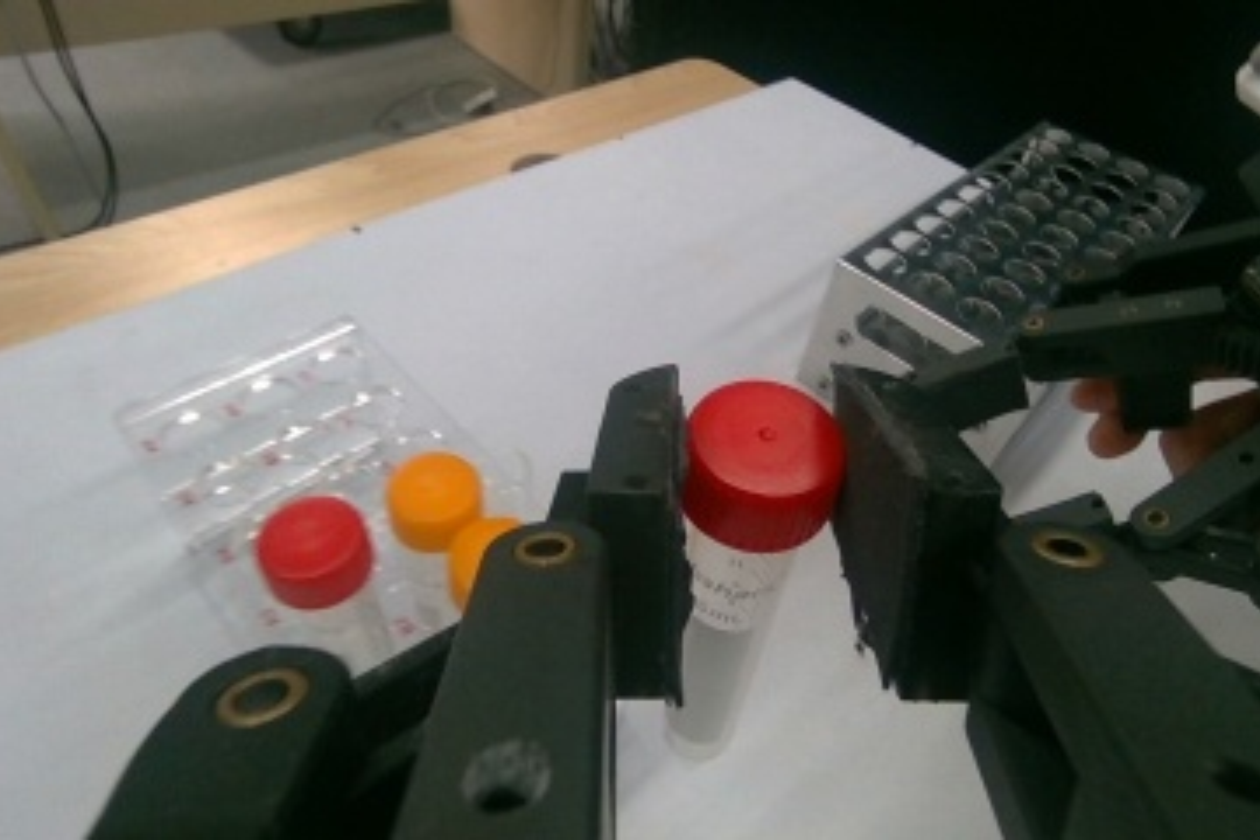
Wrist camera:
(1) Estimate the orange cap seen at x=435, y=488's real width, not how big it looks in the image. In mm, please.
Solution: 21mm.
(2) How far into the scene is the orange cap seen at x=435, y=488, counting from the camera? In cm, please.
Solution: 16.5cm.
